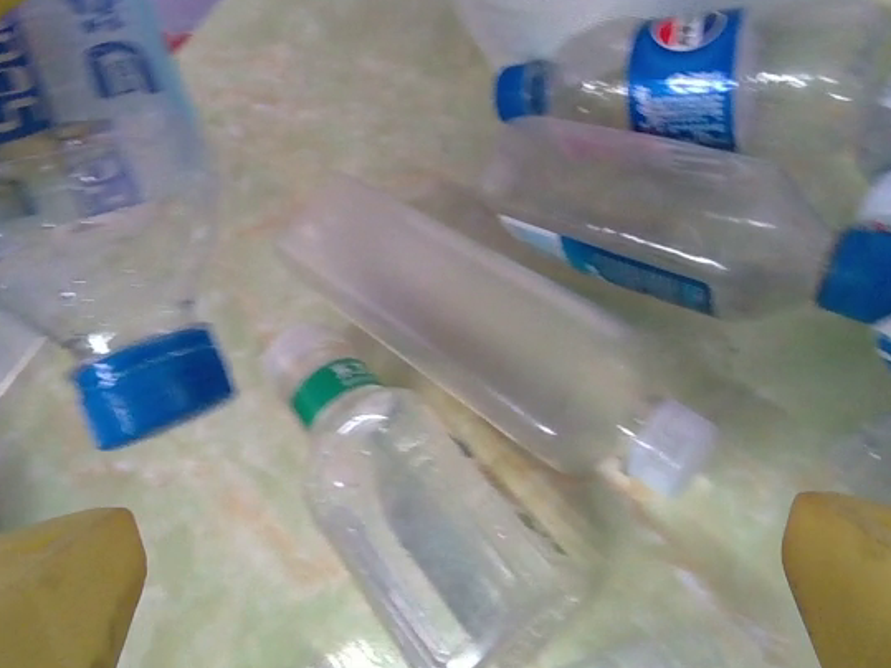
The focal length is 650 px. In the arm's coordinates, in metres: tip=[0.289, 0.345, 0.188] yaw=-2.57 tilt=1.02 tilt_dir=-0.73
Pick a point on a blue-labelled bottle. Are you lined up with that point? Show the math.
Blue-labelled bottle: at (68, 184)
Spot straight below the gripper: (658, 599)
Error right in the image ≈ -0.076 m
Error up in the image ≈ 0.071 m
Image right, in the arm's axes = (cos(yaw), sin(yaw)) = (cos(-2.57), sin(-2.57)) = (-0.841, -0.541)
Image up, in the arm's axes = (-sin(yaw), cos(yaw)) = (0.541, -0.841)
Move = error right × image right + error up × image up = -0.076 × (-0.841, -0.541) + 0.071 × (0.541, -0.841) = (0.102, -0.019) m
Target = tip + move = (0.289, 0.345) + (0.102, -0.019) = (0.391, 0.326) m
Distance to move = √(0.102² + (-0.019)²) = 0.104 m
Lined up (within 0.02 m)? 0.104 ≥ 0.02, so no
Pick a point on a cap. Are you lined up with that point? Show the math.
Cap: at (159, 382)
Spot straight below the gripper: (658, 599)
Error right in the image ≈ -0.072 m
Error up in the image ≈ 0.037 m
Image right, in the arm's axes = (cos(yaw), sin(yaw)) = (cos(-2.57), sin(-2.57)) = (-0.841, -0.541)
Image up, in the arm's axes = (-sin(yaw), cos(yaw)) = (0.541, -0.841)
Move = error right × image right + error up × image up = -0.072 × (-0.841, -0.541) + 0.037 × (0.541, -0.841) = (0.081, 0.008) m
Target = tip + move = (0.289, 0.345) + (0.081, 0.008) = (0.370, 0.353) m
Distance to move = √(0.081² + 0.008²) = 0.081 m
Lined up (within 0.02 m)? 0.081 ≥ 0.02, so no
